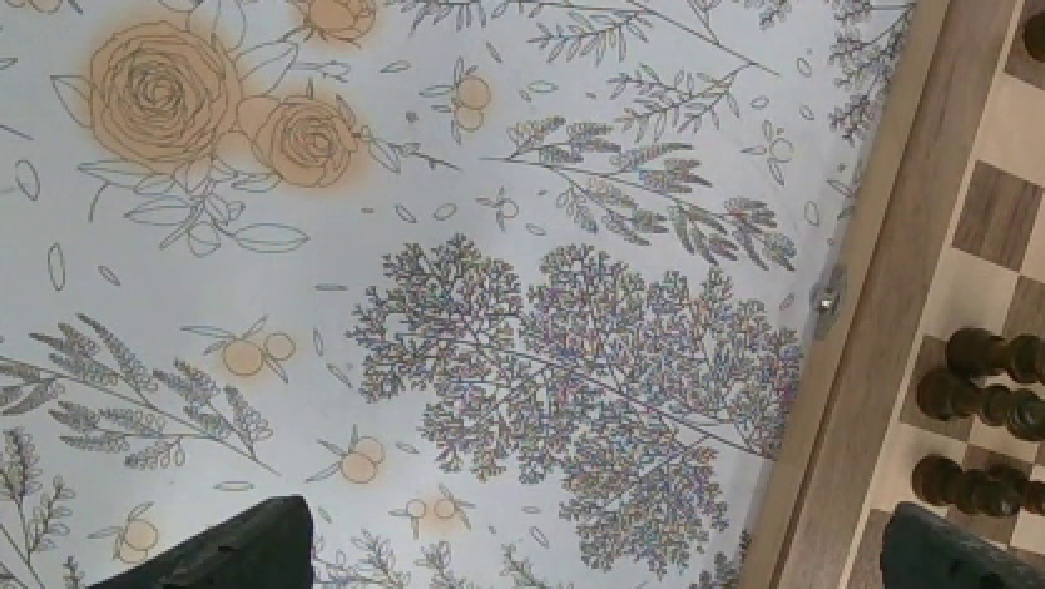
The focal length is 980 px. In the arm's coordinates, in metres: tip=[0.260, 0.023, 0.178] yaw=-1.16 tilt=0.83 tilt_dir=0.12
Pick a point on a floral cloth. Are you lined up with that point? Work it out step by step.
Floral cloth: pixel (374, 151)
Where the gripper would land, going straight down: (436, 410)
Offset right in the image ~ -0.019 m
Offset up in the image ~ 0.078 m
Image right, in the arm's axes = (cos(yaw), sin(yaw)) = (cos(-1.16), sin(-1.16)) = (0.399, -0.917)
Image up, in the arm's axes = (-sin(yaw), cos(yaw)) = (0.917, 0.399)
Move = offset right * image right + offset up * image up = -0.019 * (0.399, -0.917) + 0.078 * (0.917, 0.399) = (0.064, 0.049) m
Goal = tip + move = (0.260, 0.023) + (0.064, 0.049) = (0.324, 0.072) m
Distance to move = sqrt(0.064**2 + 0.049**2) = 0.081 m
Lined up (within 0.02 m)? 0.081 >= 0.02, so no
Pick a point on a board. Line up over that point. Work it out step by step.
Board: pixel (991, 226)
Where the gripper would land, going straight down: (436, 410)
Offset right in the image ~ 0.184 m
Offset up in the image ~ 0.063 m
Image right, in the arm's axes = (cos(yaw), sin(yaw)) = (cos(-1.16), sin(-1.16)) = (0.399, -0.917)
Image up, in the arm's axes = (-sin(yaw), cos(yaw)) = (0.917, 0.399)
Move = offset right * image right + offset up * image up = 0.184 * (0.399, -0.917) + 0.063 * (0.917, 0.399) = (0.131, -0.144) m
Goal = tip + move = (0.260, 0.023) + (0.131, -0.144) = (0.391, -0.121) m
Distance to move = sqrt(0.131**2 + (-0.144)**2) = 0.195 m
Lined up before moving (within 0.02 m)? 0.195 >= 0.02, so no
